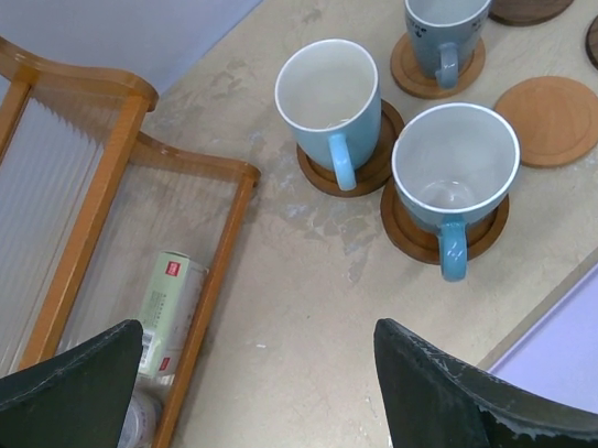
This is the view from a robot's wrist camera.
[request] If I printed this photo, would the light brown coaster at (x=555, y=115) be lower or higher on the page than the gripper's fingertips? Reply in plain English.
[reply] The light brown coaster at (x=555, y=115) is higher in the photo.
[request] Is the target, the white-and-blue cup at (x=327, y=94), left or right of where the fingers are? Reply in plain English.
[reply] I'd say right.
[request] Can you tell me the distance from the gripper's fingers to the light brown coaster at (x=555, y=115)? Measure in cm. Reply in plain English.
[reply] I estimate 37.7 centimeters.
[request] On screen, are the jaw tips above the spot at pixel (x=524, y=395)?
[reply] Yes.
